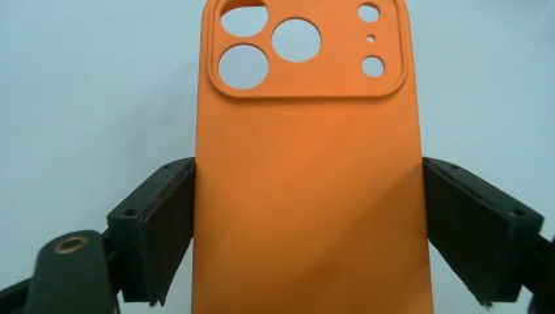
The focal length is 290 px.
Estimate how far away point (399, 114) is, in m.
0.087
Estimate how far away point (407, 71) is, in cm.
8.8
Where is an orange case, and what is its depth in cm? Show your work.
Pixel: (310, 234)
Edge pixels: (196, 157), (420, 157)
Apparent size = 420 - 196 = 224 px
Physical size ≈ 6.7 cm
Depth = focal length · physical size / apparent size = 290 · 6.7 / 224 = 8.7 cm
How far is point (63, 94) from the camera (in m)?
0.201
